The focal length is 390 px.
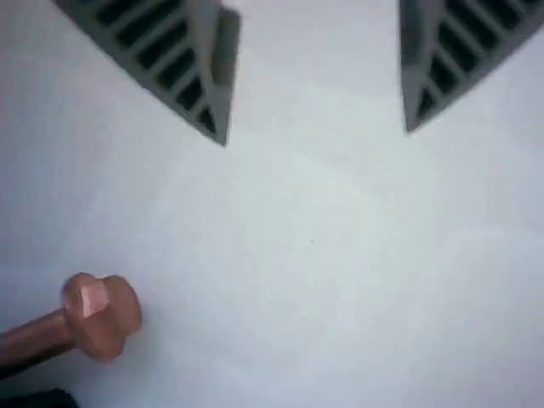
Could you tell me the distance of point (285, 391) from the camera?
22.4 cm

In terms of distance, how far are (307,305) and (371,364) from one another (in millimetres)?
56

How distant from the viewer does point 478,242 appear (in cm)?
21.4

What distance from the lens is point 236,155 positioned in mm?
189

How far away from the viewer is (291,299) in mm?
211

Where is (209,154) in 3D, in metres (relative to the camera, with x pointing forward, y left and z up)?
(0.187, 0.026, 0.022)

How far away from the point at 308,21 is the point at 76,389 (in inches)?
8.79

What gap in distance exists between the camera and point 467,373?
0.771ft

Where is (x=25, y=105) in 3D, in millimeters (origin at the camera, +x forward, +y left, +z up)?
(173, 106, 42)

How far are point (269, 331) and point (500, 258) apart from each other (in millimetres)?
135

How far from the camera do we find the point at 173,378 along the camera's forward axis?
0.215 metres

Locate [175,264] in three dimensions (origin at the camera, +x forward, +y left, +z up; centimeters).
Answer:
(19.9, 4.5, -3.4)

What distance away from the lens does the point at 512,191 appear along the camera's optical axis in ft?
0.685

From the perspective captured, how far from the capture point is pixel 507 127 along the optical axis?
0.654 feet

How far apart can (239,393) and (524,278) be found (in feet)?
0.577

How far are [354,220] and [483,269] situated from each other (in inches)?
3.22

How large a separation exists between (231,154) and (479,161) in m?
0.129

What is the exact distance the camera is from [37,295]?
19.5 cm
